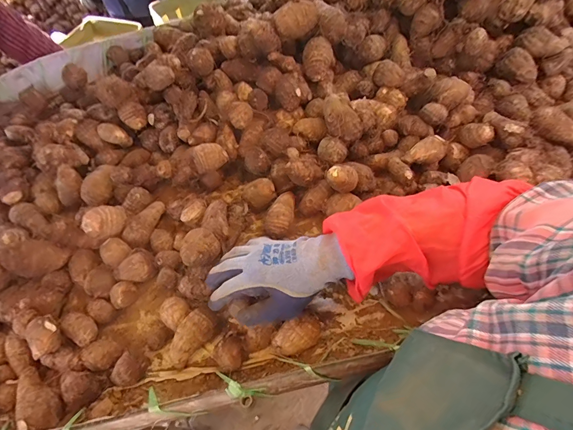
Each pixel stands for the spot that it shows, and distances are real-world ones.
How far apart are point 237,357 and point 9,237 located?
415 mm

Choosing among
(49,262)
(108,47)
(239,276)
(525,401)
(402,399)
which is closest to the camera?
(525,401)

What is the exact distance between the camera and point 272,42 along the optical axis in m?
0.552

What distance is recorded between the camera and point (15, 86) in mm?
764

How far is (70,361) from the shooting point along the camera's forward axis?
426 millimetres

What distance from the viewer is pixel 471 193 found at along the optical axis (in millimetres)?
356

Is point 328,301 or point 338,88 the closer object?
point 328,301

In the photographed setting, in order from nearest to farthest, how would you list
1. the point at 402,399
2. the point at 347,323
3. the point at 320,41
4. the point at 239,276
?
the point at 402,399
the point at 239,276
the point at 347,323
the point at 320,41

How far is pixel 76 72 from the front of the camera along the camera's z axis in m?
0.697

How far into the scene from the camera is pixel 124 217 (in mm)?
521

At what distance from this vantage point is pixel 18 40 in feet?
2.839

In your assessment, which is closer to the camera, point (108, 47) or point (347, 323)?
point (347, 323)

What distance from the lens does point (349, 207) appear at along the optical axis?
492 mm

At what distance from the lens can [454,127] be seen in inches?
22.08

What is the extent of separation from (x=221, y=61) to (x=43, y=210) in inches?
15.92

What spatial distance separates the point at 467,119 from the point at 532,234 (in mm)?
354

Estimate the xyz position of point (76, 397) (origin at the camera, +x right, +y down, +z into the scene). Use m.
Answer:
(-0.249, 0.217, 0.395)

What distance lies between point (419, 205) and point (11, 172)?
0.681m

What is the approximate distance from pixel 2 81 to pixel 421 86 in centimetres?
89.0

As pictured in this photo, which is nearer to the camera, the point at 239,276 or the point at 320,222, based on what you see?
the point at 239,276

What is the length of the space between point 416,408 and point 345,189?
1.048ft

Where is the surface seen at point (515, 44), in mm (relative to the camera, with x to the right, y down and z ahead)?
(408, -303, 605)

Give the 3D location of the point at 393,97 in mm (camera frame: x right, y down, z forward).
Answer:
(181, -199, 570)
